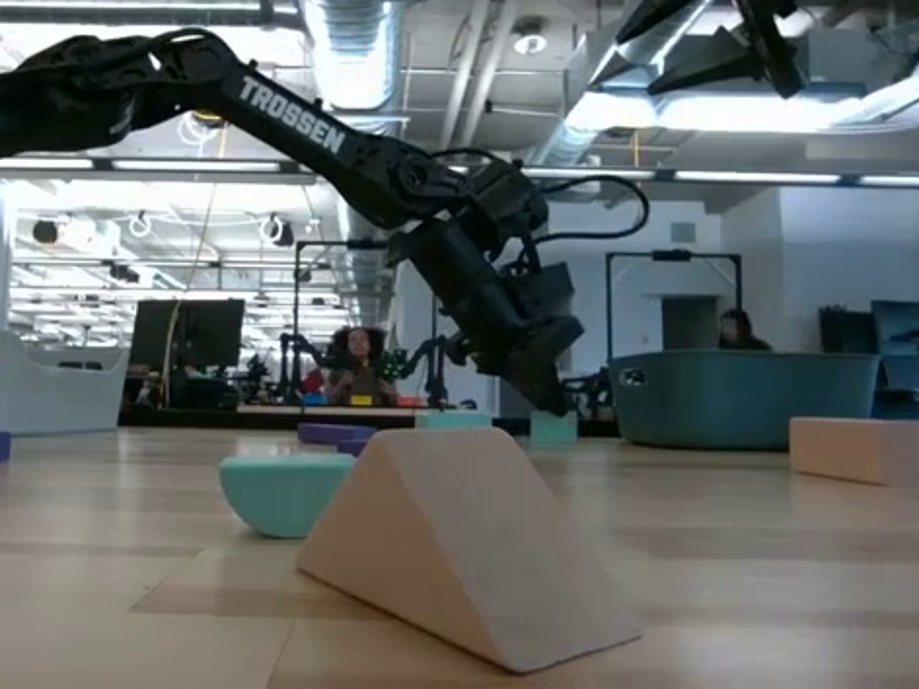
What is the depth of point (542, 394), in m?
0.566
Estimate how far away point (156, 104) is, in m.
0.519
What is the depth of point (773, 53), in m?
0.492
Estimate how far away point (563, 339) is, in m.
0.490
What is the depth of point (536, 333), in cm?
49.1
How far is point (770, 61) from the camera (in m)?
0.492
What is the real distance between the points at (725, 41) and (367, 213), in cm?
31.2
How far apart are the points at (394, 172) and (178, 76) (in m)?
0.178
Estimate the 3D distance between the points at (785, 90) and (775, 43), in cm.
3.7
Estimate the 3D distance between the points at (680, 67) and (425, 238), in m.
0.244
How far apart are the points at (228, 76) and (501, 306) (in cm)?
28.9
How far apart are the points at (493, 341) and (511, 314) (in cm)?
2.8
